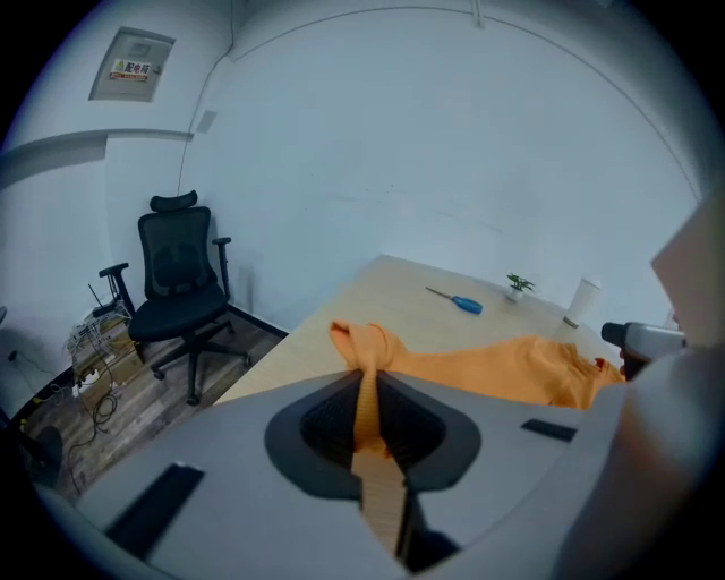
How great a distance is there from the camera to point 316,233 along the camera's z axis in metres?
0.798

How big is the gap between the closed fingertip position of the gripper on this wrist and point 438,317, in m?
0.255

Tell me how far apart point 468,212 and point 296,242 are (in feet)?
2.673

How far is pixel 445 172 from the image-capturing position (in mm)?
545

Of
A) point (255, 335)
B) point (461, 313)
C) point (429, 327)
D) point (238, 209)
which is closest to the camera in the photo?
point (429, 327)

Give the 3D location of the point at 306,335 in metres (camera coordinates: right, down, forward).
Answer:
(-0.082, 0.065, 0.227)

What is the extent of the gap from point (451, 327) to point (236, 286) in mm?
1454

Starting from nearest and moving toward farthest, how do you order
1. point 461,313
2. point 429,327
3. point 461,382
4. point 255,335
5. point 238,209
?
point 461,382 → point 429,327 → point 461,313 → point 238,209 → point 255,335

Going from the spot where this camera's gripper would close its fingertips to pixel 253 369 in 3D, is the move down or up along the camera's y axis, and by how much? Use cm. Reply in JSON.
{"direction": "down", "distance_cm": 3.8}

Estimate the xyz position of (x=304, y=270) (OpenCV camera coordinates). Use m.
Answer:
(-0.333, -0.104, 0.899)

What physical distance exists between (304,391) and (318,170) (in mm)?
860

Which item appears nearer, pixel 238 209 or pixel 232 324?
pixel 238 209

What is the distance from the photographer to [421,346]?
0.243m

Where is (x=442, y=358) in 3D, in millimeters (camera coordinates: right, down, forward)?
(104, 94, 211)

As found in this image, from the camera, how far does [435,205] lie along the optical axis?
1.983 feet

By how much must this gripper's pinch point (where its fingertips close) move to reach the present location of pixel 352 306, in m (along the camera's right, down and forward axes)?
(-0.031, -0.021, 0.206)

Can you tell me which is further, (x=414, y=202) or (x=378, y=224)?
(x=378, y=224)

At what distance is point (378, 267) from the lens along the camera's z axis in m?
0.547

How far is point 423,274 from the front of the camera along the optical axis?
0.558 m

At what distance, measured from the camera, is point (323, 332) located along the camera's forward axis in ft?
0.784

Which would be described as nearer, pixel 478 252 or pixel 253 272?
pixel 478 252

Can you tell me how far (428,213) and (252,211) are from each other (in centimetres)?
96.6

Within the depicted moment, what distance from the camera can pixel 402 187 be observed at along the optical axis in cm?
61.4

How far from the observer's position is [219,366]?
85.9 cm

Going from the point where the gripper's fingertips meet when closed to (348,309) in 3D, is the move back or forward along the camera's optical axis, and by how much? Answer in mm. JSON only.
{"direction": "forward", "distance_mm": 193}

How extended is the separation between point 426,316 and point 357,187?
2.010 feet

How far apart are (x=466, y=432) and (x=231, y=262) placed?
1.476 meters
